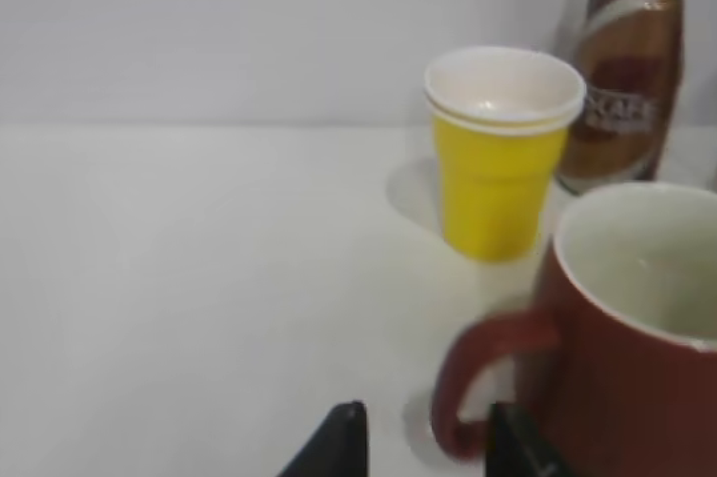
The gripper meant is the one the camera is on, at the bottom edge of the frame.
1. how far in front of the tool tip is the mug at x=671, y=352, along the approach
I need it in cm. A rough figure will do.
6
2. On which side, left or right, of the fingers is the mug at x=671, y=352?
right
